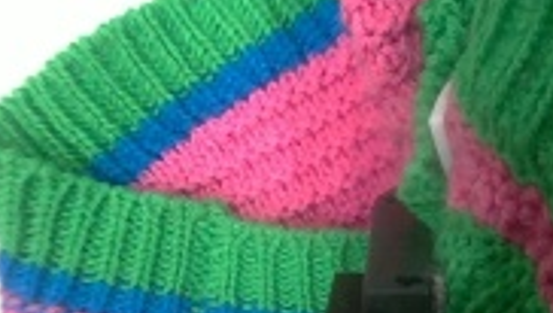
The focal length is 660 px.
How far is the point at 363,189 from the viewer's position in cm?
10.0

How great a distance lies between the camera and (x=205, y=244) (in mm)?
100

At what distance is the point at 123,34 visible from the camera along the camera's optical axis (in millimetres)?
102

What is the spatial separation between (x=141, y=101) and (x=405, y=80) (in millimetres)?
38

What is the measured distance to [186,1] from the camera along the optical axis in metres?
0.102

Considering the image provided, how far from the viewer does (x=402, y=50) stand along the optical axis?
97mm

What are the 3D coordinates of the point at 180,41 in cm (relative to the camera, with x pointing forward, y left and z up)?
(10.2, 1.3, 1.6)

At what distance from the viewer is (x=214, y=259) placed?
0.325 feet

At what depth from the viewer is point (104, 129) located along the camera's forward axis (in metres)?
0.102

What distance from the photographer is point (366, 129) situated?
9.9 cm

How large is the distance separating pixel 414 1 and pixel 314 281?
4.3 centimetres

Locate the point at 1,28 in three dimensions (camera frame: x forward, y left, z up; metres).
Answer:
(0.131, 0.047, 0.022)

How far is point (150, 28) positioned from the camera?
0.102m

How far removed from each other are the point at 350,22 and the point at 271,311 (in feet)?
0.144

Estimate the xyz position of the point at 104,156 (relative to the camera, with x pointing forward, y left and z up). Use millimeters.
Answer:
(102, 24, 0)
